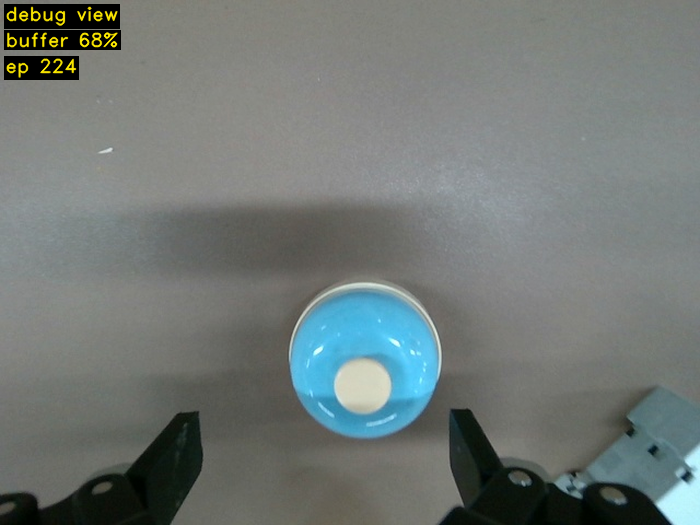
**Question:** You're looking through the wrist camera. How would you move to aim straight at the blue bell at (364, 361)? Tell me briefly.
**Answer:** About 15 millimetres to the right and 28 millimetres up.

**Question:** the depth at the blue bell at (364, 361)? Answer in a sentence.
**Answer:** The camera is 146 millimetres from the blue bell at (364, 361).

